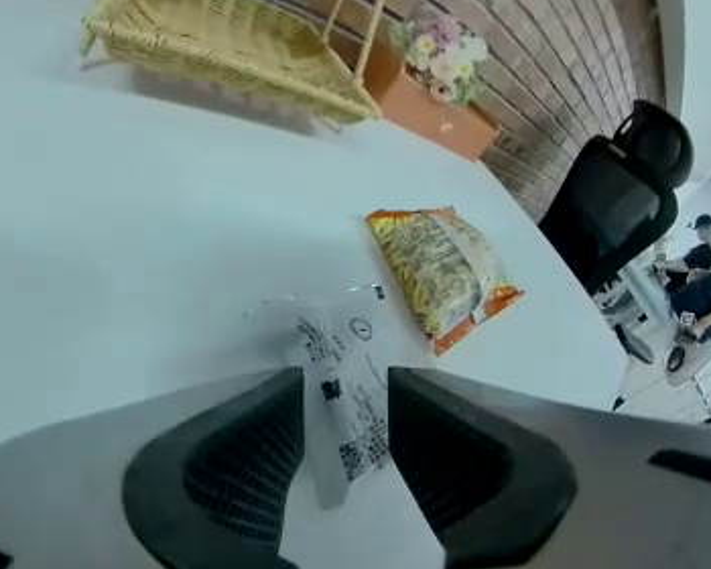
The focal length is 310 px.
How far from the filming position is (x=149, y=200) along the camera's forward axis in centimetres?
13.2

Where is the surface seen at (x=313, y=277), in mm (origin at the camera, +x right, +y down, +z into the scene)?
(-22, -4, 166)

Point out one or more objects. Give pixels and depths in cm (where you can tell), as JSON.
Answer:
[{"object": "small clear plastic sachet", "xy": [342, 391]}, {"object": "orange plastic snack packet", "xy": [445, 273], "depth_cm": 18.3}]

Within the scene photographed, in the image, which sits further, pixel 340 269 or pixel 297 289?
pixel 340 269

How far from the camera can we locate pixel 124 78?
162 millimetres

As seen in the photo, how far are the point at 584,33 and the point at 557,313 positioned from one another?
778mm

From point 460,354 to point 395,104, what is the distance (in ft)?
1.156

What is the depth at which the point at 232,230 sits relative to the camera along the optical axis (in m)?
0.152

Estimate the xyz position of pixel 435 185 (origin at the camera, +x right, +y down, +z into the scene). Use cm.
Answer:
(9.6, -11.4, 34.2)

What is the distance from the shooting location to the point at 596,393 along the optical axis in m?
0.273

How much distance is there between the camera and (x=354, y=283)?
0.180 meters

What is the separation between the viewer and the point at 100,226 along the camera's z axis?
11.1 cm

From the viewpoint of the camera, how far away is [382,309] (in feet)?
0.579

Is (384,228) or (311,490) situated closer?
(311,490)

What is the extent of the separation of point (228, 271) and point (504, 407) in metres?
0.123

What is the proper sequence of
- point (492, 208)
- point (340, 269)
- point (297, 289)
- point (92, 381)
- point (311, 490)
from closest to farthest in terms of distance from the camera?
point (92, 381), point (311, 490), point (297, 289), point (340, 269), point (492, 208)

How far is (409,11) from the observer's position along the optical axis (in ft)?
1.254

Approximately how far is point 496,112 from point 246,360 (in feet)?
2.749
